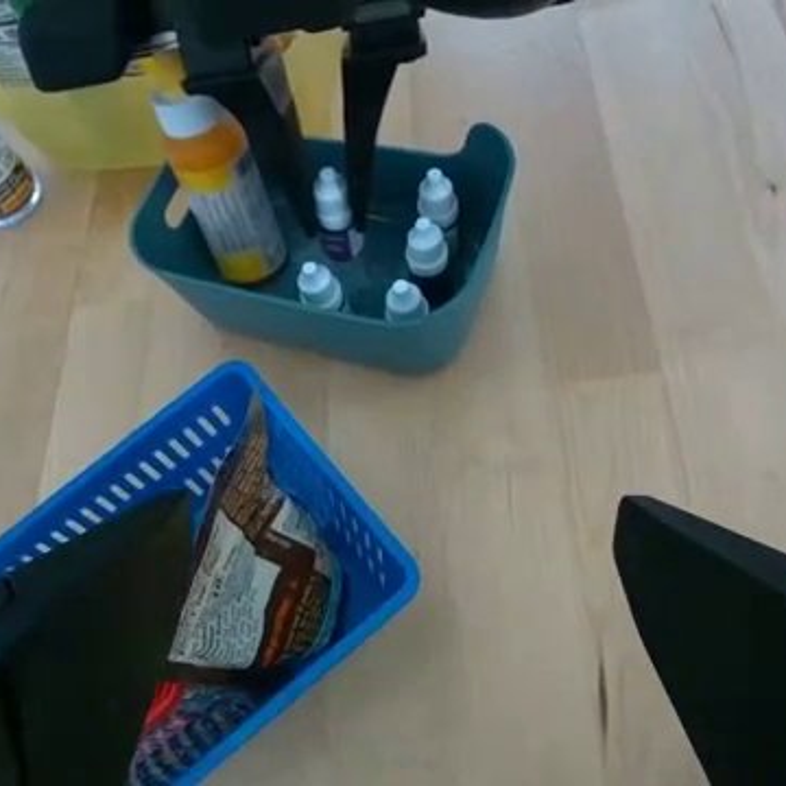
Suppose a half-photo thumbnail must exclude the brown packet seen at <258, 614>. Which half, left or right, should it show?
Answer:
right
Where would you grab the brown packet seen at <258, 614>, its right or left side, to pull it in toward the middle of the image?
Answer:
right
